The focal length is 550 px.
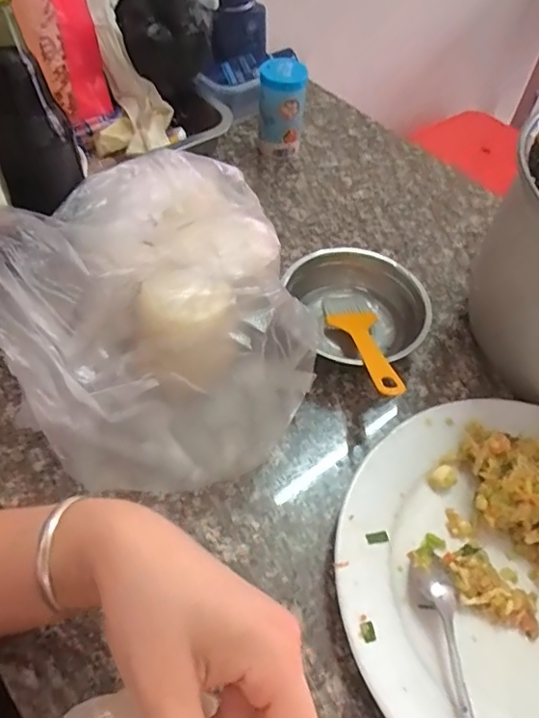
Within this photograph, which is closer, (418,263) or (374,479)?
(374,479)

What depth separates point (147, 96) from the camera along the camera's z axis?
56.0 centimetres

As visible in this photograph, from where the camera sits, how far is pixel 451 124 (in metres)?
1.19

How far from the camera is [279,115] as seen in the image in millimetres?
561

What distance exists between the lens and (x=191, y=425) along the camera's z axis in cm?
38.8

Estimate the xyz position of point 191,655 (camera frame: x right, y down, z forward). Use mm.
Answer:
(-29, 111, 204)

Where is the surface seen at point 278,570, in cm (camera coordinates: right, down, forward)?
(0.6, 13.5, 34.9)

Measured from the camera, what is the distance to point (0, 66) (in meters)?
0.34

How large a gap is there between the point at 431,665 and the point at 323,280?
296 millimetres

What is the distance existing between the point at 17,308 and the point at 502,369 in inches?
13.73

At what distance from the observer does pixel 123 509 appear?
0.25 metres

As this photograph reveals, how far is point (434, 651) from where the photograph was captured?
1.021 feet

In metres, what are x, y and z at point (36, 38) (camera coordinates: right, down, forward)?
(-0.189, -0.259, 0.442)

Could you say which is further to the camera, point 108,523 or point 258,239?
point 258,239

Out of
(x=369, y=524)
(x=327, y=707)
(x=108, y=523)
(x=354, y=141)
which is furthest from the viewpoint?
(x=354, y=141)

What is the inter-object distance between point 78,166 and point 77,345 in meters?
0.15

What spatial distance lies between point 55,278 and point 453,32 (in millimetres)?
976

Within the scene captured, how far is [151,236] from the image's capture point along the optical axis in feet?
1.26

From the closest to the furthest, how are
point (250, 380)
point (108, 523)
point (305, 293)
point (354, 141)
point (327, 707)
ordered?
point (108, 523), point (327, 707), point (250, 380), point (305, 293), point (354, 141)

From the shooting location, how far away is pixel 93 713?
0.22 meters

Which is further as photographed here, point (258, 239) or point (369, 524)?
point (258, 239)

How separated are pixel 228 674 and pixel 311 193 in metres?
0.47

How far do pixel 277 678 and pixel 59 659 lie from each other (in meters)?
0.17
